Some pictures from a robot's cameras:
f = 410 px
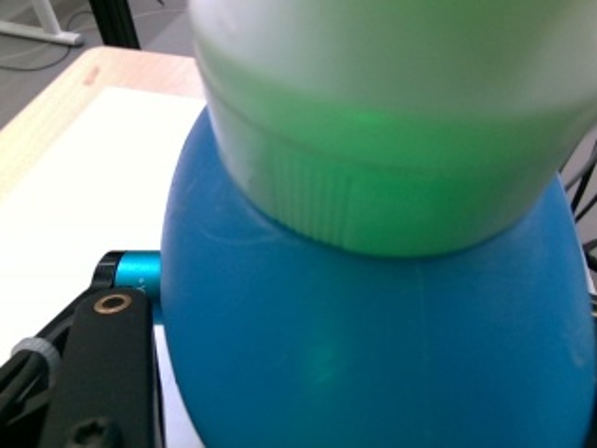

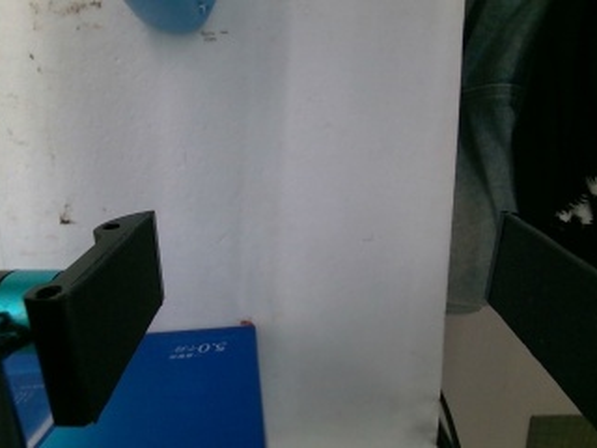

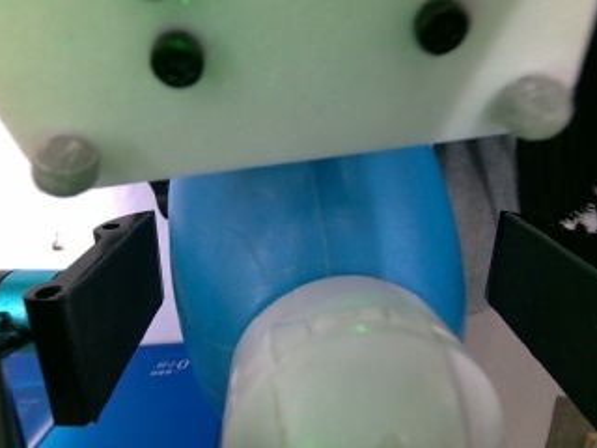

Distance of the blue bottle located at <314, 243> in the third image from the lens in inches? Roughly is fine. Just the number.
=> 3
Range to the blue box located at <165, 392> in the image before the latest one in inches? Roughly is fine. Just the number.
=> 8
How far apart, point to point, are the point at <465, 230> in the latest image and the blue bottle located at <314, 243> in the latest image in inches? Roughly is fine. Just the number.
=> 14
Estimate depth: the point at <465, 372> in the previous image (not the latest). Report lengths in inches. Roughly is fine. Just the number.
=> 45
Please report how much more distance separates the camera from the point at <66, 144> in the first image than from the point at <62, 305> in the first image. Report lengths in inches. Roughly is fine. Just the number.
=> 4
